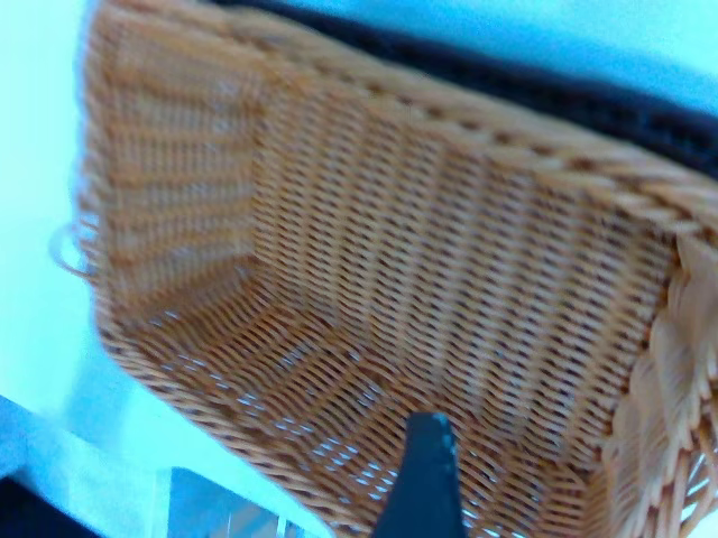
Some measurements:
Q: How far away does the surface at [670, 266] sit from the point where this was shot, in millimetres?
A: 324 mm.
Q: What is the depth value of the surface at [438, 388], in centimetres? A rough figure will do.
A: 41 cm.
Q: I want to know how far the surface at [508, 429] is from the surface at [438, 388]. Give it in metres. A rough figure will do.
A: 0.05 m.
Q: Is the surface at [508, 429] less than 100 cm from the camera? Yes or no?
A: Yes.
